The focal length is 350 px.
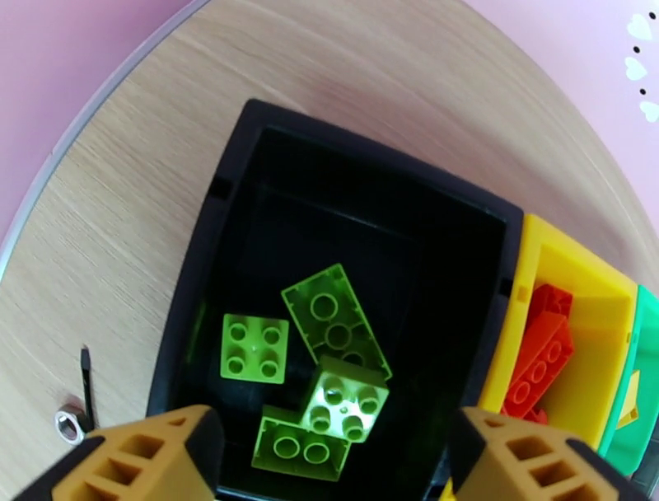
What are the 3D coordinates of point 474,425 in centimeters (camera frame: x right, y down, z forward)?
(3.7, 4.4, 7.7)

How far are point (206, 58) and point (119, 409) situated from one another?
225 millimetres

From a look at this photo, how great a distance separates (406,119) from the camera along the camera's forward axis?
0.208m

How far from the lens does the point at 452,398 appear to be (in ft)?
0.405

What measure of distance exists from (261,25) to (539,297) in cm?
26.2

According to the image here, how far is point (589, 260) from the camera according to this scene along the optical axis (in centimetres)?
13.9

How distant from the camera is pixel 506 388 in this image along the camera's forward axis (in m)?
0.121

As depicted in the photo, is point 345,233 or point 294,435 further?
point 345,233

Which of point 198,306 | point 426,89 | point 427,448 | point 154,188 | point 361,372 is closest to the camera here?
point 198,306

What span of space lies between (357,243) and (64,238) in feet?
0.590

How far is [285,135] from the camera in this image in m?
0.113

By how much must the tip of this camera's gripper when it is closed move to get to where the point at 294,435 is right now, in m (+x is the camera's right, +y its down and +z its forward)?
(-0.022, 0.042, 0.068)

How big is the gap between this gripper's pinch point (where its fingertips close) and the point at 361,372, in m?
0.063

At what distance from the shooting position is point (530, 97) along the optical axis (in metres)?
0.236

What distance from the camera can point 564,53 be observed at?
21.1 cm

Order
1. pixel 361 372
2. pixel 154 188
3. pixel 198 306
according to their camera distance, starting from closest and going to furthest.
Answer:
pixel 198 306
pixel 361 372
pixel 154 188

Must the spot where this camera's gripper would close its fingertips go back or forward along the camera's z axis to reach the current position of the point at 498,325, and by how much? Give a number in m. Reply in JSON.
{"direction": "forward", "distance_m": 0.032}

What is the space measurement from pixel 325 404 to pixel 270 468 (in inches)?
2.07

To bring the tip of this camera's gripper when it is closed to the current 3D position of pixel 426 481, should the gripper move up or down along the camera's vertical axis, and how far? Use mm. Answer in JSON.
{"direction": "down", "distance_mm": 42}

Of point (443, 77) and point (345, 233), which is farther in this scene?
point (443, 77)

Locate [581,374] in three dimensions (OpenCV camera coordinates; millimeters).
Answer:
(163, 77, 170)

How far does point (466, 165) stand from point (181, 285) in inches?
7.53

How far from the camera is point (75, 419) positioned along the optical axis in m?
0.143

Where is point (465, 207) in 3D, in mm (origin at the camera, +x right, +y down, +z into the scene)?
(52, -19, 128)

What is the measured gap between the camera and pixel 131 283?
168 millimetres

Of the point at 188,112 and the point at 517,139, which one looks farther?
the point at 517,139

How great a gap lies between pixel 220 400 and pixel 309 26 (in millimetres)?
244
